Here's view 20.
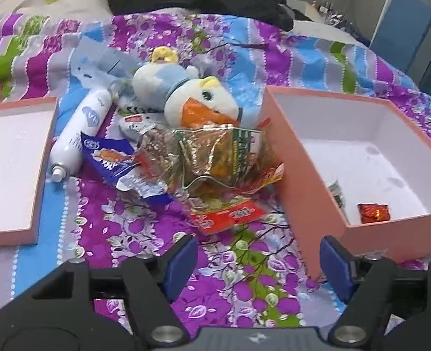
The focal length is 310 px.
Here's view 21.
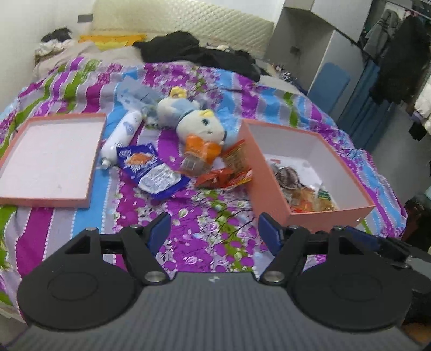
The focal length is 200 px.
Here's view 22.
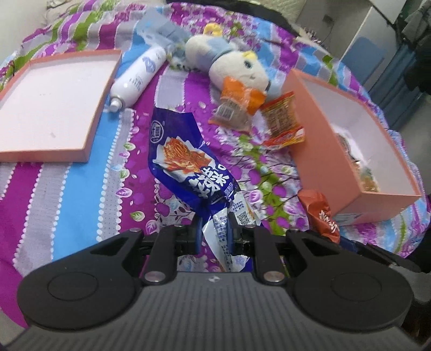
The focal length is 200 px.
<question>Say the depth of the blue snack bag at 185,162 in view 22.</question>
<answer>Roughly 14.6 cm from the viewpoint.</answer>
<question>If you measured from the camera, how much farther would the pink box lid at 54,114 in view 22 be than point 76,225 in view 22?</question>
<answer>It's 8.8 cm deeper.</answer>
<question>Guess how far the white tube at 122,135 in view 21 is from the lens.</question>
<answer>I'd say 48.9 cm.</answer>
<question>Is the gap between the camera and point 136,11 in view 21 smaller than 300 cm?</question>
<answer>Yes.</answer>
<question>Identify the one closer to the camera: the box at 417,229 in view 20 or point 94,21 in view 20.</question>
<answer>The box at 417,229 in view 20 is nearer the lens.</answer>
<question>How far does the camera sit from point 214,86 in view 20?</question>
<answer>About 54.5 cm.</answer>
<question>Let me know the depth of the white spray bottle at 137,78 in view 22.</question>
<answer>34.5 cm, roughly.</answer>
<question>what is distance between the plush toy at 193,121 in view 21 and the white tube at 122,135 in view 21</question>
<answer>Around 19.7 cm, point to point.</answer>
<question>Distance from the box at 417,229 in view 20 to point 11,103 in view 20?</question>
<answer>About 78.4 cm, straight-line.</answer>
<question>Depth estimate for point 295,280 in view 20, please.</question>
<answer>Close to 37.7 cm.</answer>
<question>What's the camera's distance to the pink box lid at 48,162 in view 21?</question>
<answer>Looks like 40.1 cm.</answer>
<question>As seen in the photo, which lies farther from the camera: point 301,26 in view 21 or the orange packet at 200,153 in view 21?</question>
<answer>Point 301,26 in view 21, by depth.</answer>
